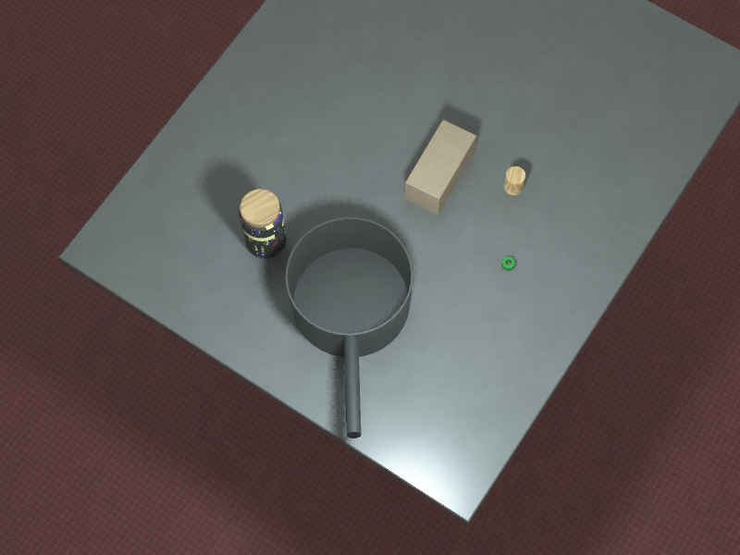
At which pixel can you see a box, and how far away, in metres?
(440, 166), 2.412 metres

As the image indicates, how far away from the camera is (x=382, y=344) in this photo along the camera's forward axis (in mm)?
2340

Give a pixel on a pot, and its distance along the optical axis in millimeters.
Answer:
(350, 294), 2394 millimeters

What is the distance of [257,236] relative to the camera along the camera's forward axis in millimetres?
2334

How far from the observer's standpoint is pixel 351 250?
242.3 cm

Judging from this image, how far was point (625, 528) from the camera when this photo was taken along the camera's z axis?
2.996 m

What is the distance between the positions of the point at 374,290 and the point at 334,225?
0.137 meters

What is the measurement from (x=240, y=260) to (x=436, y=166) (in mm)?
359

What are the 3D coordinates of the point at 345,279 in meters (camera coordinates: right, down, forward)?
(-0.040, 0.004, 2.404)

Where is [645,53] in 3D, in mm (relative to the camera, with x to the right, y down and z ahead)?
(483, -394, 2562)

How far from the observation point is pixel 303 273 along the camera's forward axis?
7.904 feet

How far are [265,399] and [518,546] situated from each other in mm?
615

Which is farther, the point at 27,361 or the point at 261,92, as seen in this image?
the point at 27,361

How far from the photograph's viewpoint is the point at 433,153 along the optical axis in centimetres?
242.2

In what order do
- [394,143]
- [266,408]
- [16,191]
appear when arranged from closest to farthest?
[394,143], [266,408], [16,191]

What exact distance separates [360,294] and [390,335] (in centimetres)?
10.4

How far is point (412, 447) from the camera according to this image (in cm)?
230.0

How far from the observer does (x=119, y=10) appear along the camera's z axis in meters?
3.478

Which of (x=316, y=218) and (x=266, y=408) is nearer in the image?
(x=316, y=218)
